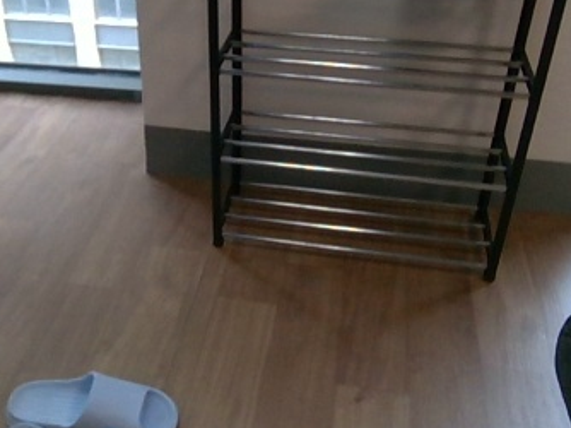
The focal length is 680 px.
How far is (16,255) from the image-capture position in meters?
1.09

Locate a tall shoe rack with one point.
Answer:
(371,50)

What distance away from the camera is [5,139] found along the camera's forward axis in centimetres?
140.4

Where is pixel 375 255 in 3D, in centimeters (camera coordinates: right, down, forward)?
(13.7, 6.4, 107.8)

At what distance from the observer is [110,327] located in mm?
964

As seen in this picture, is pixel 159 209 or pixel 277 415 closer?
pixel 277 415

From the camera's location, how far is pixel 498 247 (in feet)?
3.44

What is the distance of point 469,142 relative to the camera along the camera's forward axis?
1.19m

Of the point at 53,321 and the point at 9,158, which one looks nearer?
the point at 53,321

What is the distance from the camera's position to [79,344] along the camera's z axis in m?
0.94

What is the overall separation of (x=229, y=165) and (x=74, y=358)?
424mm

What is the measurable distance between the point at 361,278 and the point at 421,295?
0.305 ft

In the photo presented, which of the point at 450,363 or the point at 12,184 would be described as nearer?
the point at 450,363

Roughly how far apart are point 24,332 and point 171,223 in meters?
0.33

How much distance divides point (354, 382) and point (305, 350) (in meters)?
0.08

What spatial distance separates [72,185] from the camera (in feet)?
4.14

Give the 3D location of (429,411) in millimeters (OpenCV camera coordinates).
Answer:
(178, 245, 881)

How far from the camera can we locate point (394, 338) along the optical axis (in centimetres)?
98.3
